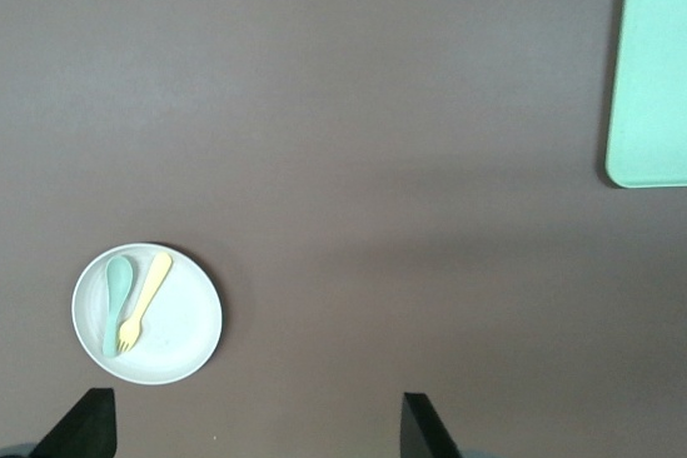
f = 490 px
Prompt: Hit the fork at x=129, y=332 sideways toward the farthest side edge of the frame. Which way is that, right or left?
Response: right

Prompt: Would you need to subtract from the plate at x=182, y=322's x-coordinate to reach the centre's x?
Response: no

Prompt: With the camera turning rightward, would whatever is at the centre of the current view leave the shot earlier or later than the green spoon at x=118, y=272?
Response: later

